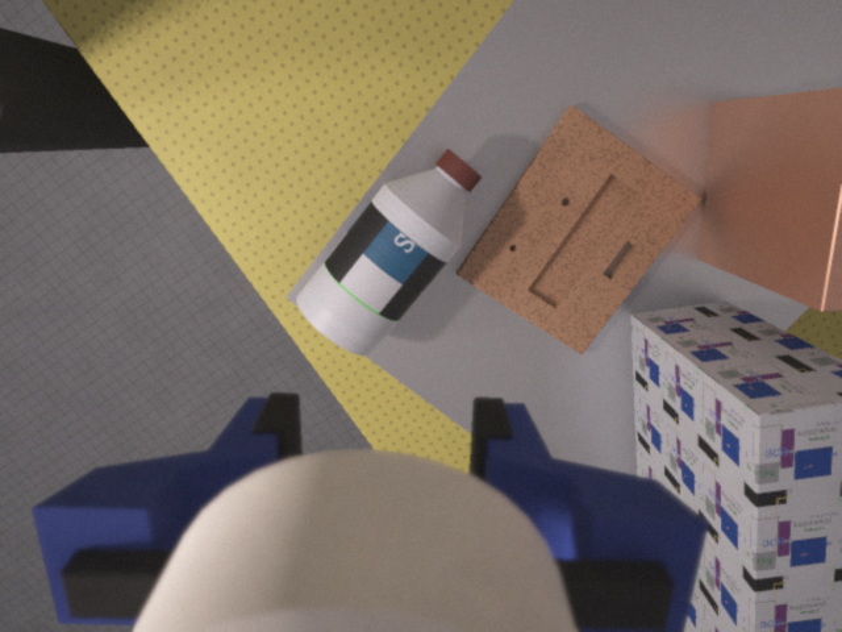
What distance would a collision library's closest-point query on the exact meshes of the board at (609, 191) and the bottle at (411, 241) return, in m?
0.020 metres.
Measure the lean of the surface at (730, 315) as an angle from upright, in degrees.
0°.
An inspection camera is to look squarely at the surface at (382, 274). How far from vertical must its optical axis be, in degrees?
0°.
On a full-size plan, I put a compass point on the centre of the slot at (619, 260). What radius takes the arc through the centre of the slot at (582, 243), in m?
0.031 metres.
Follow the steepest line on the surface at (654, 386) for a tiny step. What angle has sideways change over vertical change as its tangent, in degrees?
0°.
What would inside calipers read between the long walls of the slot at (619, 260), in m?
0.008 metres.
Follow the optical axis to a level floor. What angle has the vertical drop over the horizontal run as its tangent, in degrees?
73°.
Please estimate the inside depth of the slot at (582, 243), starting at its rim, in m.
0.006 metres.
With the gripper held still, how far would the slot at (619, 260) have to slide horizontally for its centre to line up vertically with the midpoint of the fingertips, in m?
0.162 metres.
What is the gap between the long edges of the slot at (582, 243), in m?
0.026 metres.
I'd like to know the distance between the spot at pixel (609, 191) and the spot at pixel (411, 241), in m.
0.158 metres.
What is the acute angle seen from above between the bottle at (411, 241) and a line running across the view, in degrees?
51°.
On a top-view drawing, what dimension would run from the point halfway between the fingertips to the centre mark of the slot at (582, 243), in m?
0.132 metres.
